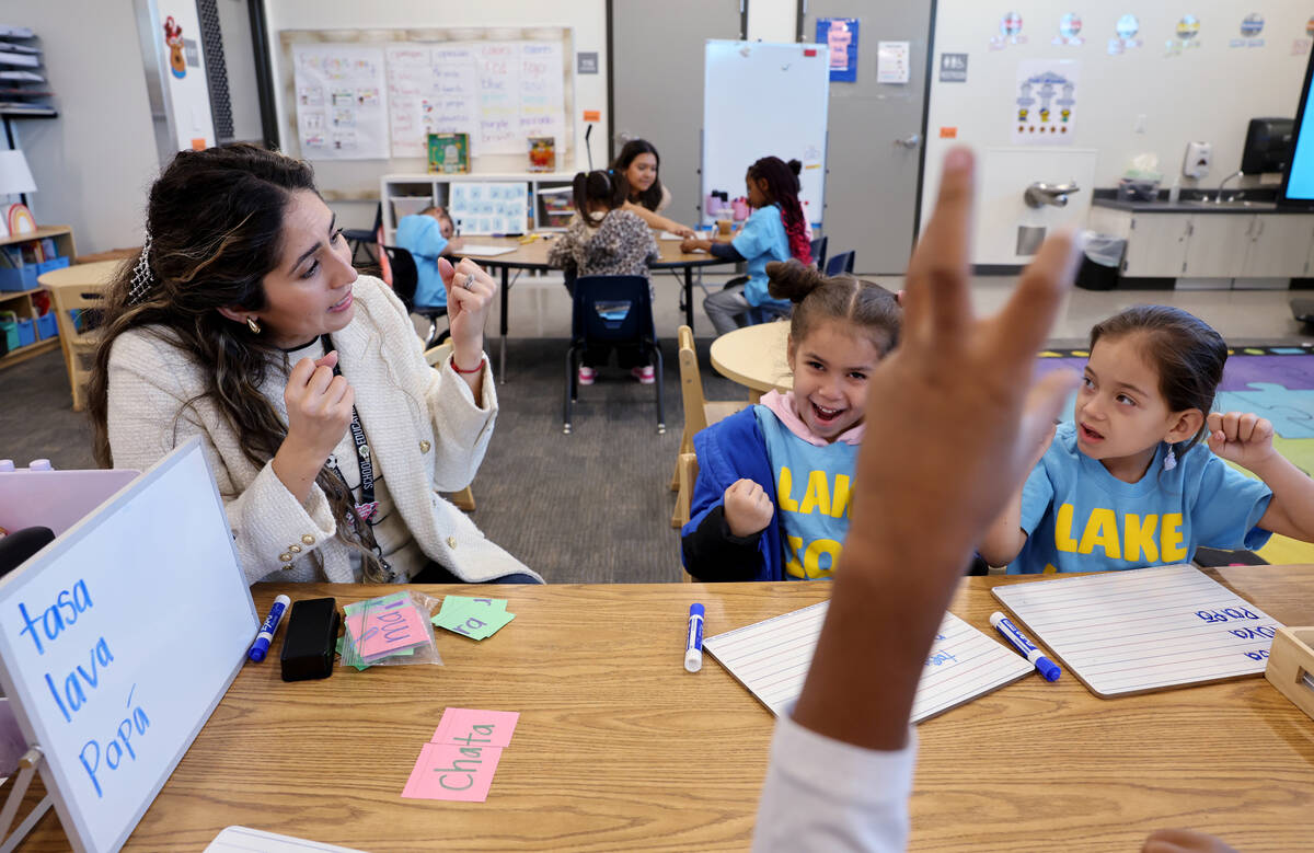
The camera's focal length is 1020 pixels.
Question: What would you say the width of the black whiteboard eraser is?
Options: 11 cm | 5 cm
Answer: 5 cm

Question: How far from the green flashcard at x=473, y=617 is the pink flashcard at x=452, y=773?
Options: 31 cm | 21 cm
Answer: 21 cm

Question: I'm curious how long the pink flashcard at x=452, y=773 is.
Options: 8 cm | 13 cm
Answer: 8 cm

